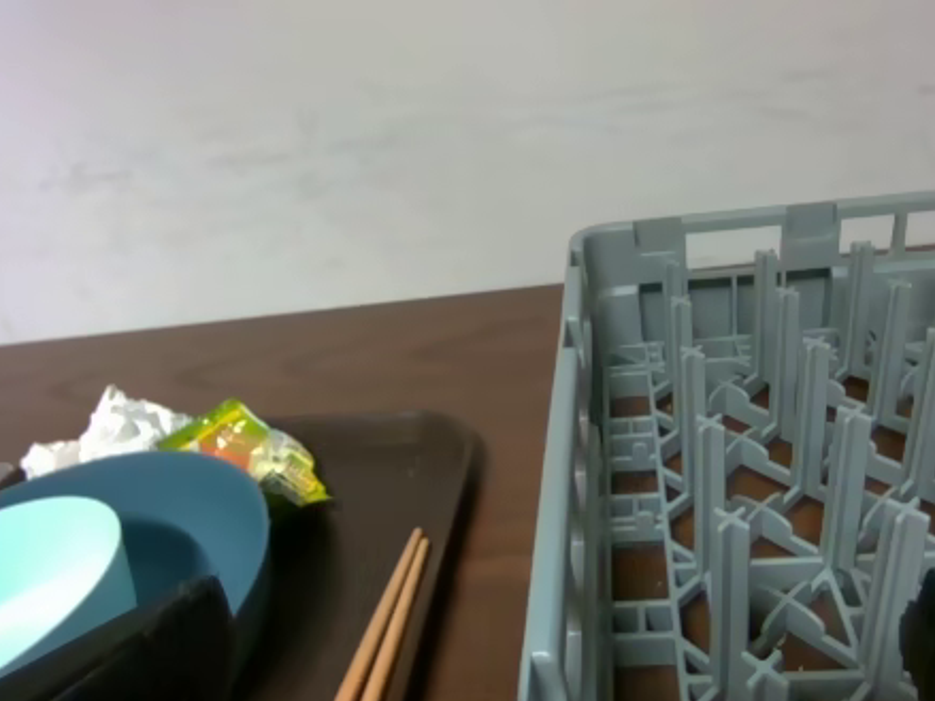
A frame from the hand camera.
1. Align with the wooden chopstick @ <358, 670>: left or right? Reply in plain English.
The answer is left.
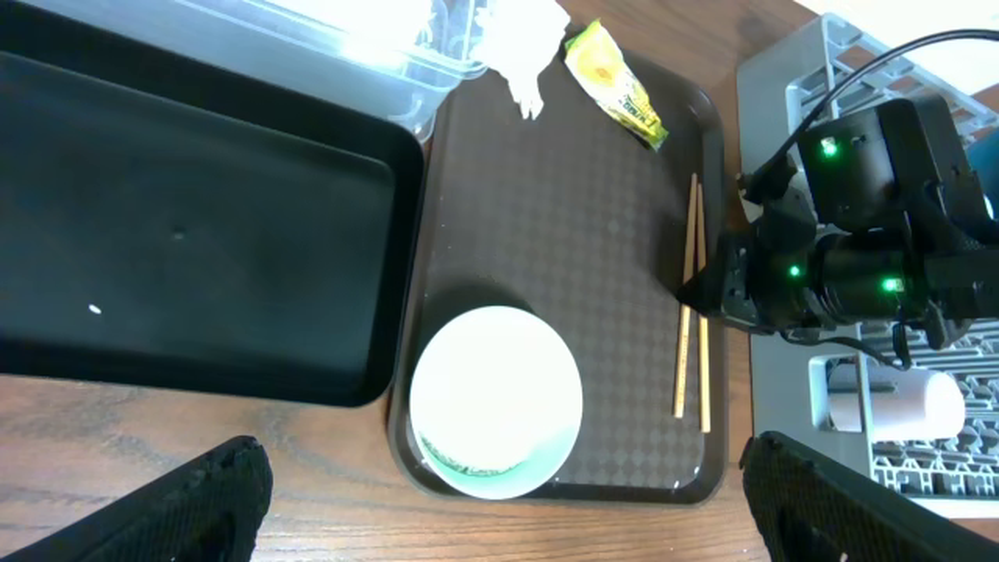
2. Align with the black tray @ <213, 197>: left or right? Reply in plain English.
The answer is left.
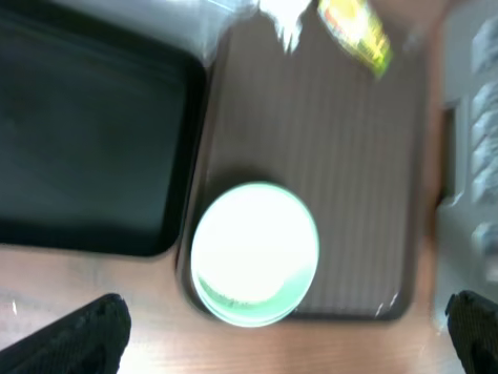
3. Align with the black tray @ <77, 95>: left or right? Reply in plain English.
The answer is left.
